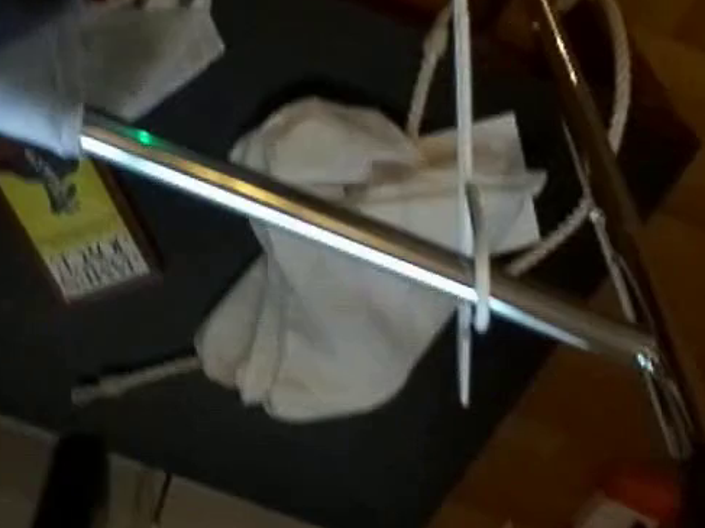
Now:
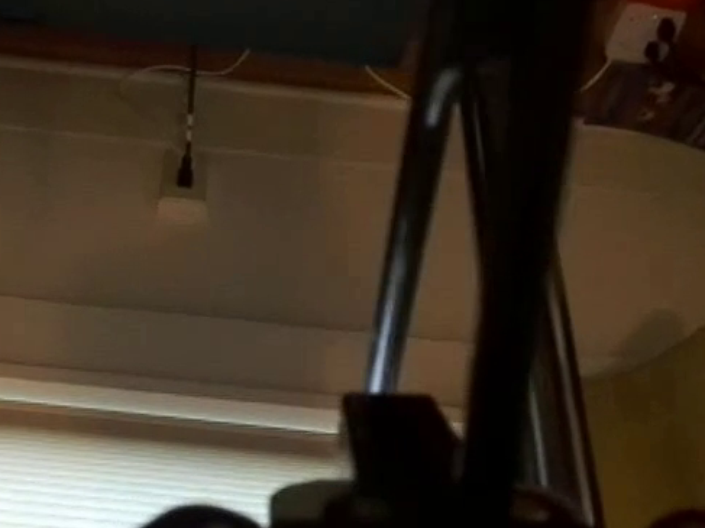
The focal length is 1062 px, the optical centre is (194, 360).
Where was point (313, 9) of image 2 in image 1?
[330, 484]
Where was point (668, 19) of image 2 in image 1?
[640, 523]
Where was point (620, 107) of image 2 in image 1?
out of view
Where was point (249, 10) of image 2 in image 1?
[263, 469]
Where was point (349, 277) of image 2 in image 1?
out of view
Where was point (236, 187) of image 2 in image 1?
out of view
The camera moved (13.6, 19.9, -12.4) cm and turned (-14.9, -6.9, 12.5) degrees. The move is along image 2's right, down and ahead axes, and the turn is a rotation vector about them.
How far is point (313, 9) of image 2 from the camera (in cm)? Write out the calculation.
In image 1: (330, 484)
Lens distortion: small
With the camera's turn undone = (330, 484) rotated by (14.9, 6.9, -12.5) degrees = (458, 160)
Disparity in y = 160 − 9 = 151 px
Pixels from centre = 160 − 360 = -200 px
Depth = (focal length × move down − pixels from centre × move ahead) ÷ disparity = (1062 × 19.9 − (-200) × (-12.4)) ÷ 151 = (21133.8 − 2480) ÷ 151 = 18653.8 ÷ 151 = 123.5 cm
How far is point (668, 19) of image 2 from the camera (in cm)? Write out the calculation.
In image 1: (640, 523)
Lens distortion: small
With the camera's turn undone = (640, 523) rotated by (14.9, 6.9, -12.5) degrees = (798, 126)
Disparity in x = 798 − 668 = 130 px
Pixels from centre = 798 − 194 = 604 px
Depth = (focal length × move right − pixels from centre × move ahead) ÷ disparity = (1062 × 13.6 − 604 × (-12.4)) ÷ 130 = (14443.2 − (-7489.6)) ÷ 130 = 21932.8 ÷ 130 = 168.7 cm
